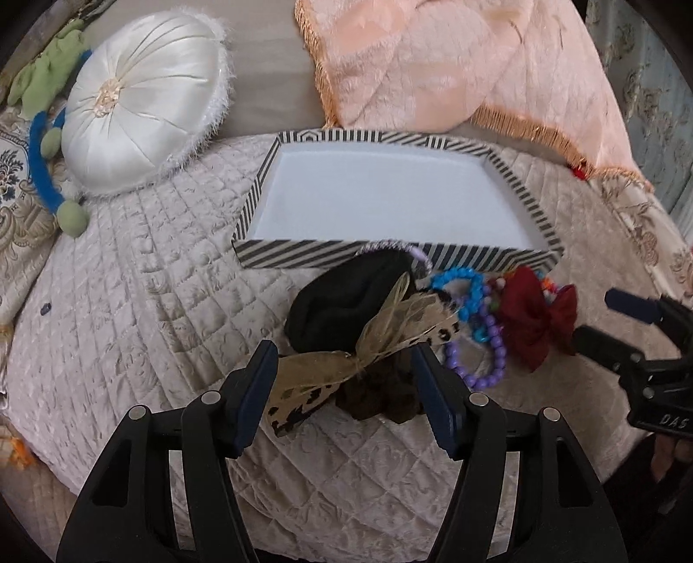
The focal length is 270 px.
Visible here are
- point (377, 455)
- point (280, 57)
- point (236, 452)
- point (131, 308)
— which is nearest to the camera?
point (236, 452)

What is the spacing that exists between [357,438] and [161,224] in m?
0.299

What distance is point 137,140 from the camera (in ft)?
0.847

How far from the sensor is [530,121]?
346 millimetres

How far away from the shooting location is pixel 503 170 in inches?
11.44

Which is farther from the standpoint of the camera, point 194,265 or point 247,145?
point 247,145

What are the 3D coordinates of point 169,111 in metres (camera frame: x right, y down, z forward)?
(-0.249, -0.247, 0.262)

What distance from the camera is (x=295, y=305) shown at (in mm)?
135

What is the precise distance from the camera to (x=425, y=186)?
0.291 metres

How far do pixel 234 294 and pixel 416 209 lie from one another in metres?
0.195

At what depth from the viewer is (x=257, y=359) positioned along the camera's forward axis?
0.093 metres

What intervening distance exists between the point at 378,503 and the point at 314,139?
15.18 inches

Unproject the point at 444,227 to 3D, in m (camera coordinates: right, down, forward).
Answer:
(0.102, -0.057, 0.251)

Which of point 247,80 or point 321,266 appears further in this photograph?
point 247,80

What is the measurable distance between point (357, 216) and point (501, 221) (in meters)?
0.169

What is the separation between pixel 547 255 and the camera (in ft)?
0.636

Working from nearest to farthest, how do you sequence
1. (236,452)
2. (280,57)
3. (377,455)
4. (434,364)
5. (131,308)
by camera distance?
(236,452) < (434,364) < (377,455) < (131,308) < (280,57)

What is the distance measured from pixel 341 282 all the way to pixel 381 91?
0.392 meters

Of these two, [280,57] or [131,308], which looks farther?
[280,57]

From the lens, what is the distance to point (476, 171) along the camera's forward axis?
324 mm

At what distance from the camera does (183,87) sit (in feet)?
0.837

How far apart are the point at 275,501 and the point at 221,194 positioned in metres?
0.314

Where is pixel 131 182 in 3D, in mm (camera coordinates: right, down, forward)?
(-310, -148, 280)
